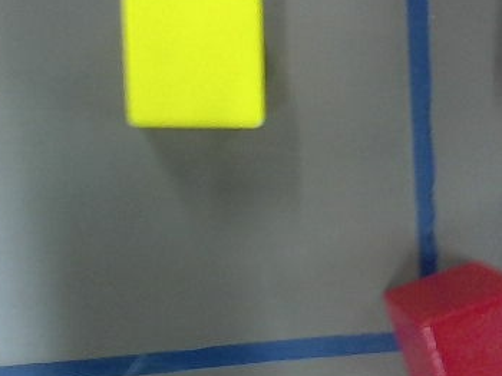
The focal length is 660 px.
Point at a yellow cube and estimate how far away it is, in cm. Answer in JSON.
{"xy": [194, 63], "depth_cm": 24.6}
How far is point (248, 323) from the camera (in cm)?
30.7
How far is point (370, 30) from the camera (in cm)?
29.9
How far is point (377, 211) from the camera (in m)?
0.31
